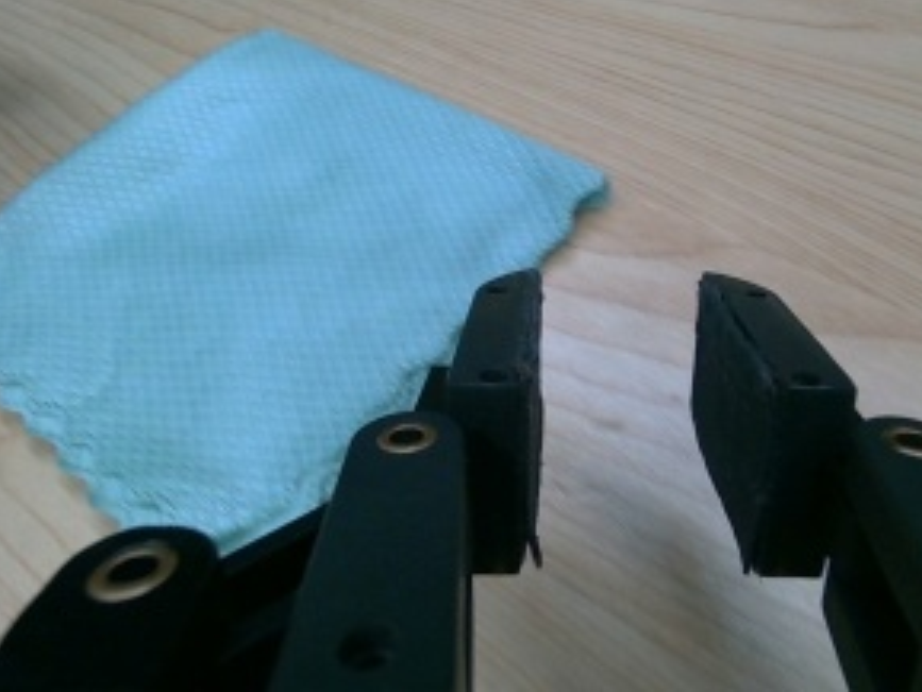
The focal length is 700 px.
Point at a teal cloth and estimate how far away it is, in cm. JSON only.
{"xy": [199, 304], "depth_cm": 16.5}
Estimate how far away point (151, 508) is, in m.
0.135
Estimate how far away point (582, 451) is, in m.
0.136
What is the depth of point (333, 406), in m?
0.145
